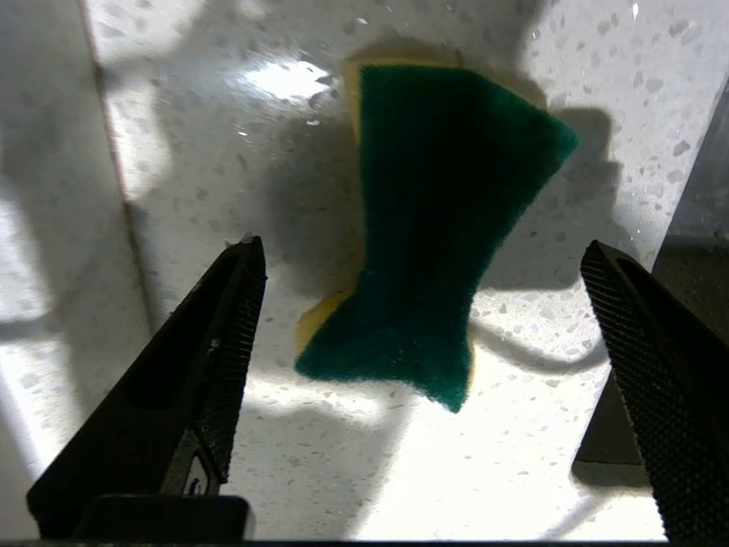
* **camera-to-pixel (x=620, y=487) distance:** 0.201 meters.
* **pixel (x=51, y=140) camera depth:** 0.114 meters.
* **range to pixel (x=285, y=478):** 0.203 meters.
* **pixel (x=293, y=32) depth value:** 0.122 meters.
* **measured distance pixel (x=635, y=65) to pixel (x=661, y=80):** 0.008 meters.
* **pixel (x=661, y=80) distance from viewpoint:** 0.124 meters.
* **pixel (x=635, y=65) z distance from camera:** 0.123 meters.
